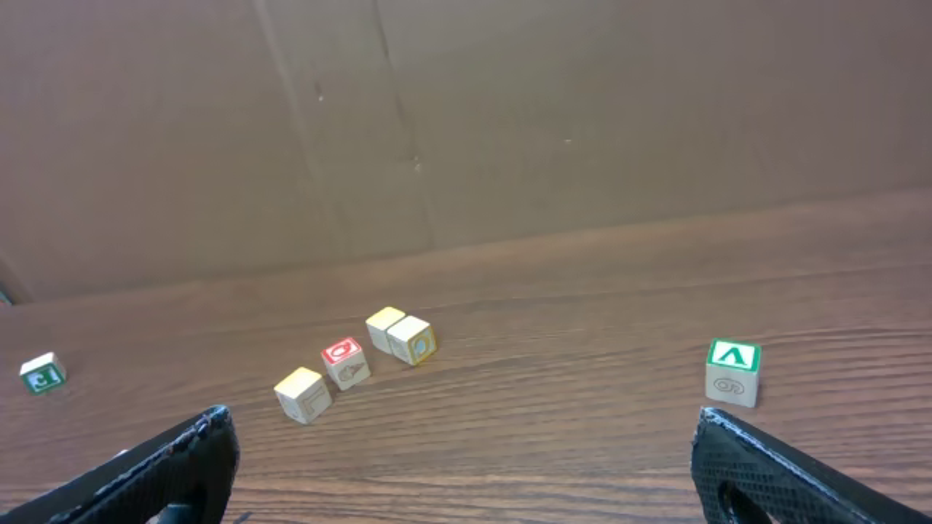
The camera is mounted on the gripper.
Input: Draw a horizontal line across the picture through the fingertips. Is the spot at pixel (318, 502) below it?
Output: yes
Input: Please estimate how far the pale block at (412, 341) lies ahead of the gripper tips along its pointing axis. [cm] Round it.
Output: 28
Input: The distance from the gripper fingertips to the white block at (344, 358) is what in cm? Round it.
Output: 34
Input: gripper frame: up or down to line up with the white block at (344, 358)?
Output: down
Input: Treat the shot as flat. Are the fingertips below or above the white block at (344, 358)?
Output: below
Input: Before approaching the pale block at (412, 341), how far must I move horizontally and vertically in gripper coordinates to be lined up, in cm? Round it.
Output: left 5 / down 17
